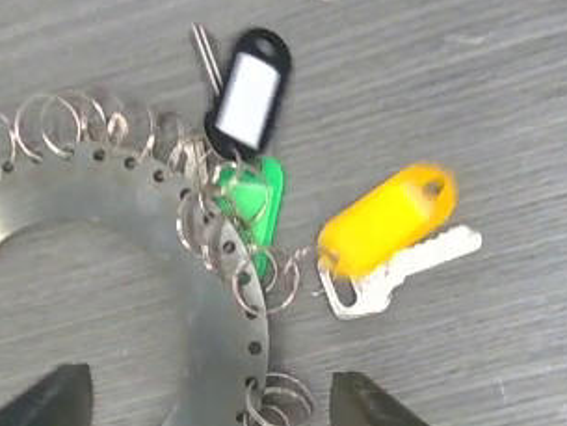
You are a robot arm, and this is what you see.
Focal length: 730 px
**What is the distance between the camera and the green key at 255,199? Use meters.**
0.242 meters

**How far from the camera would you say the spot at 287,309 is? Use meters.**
0.237 meters

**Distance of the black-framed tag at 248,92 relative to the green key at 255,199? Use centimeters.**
3.5 centimeters

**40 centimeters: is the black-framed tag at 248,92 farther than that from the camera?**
no

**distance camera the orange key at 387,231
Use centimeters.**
23.4 centimeters

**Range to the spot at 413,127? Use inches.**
9.6 inches

